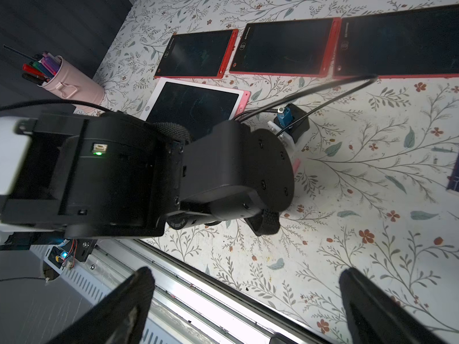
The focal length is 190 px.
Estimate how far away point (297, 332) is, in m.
0.272
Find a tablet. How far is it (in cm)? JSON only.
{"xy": [280, 48], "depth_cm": 42.7}
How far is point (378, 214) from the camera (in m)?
0.282
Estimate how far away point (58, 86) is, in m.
0.497
